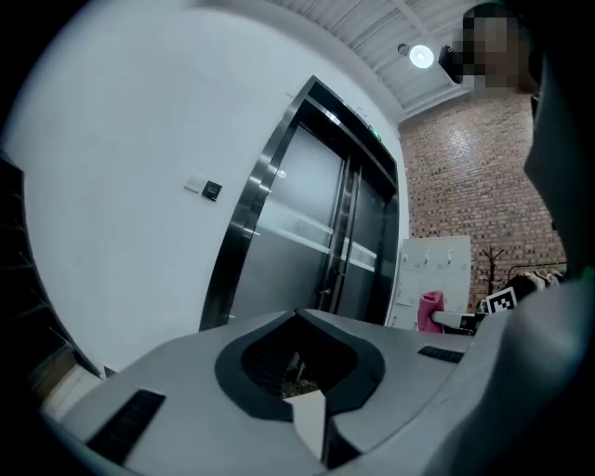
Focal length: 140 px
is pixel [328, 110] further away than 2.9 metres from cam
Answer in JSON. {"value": false}
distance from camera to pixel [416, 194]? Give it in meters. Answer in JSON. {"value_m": 1.94}
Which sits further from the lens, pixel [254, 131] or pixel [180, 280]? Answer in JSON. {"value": "pixel [254, 131]"}
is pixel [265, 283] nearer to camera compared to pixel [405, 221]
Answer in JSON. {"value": true}
